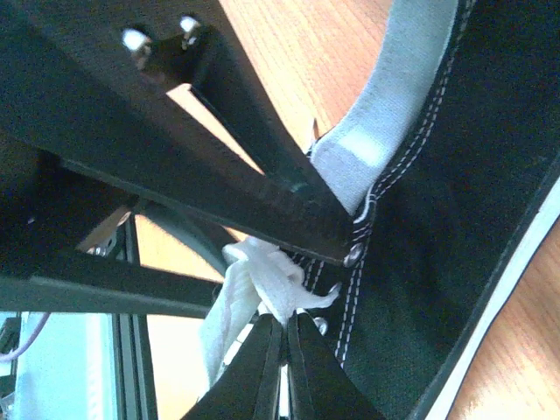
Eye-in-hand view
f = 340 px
Of the spot at (382, 123) and the spot at (13, 348), the more distant from the viewpoint is the spot at (13, 348).
From the lens, the spot at (497, 236) is about 0.103m away.
By my estimate, the spot at (25, 270) is 0.078m from the camera.
The spot at (497, 236) and the spot at (236, 281) sit about 0.080m from each other.
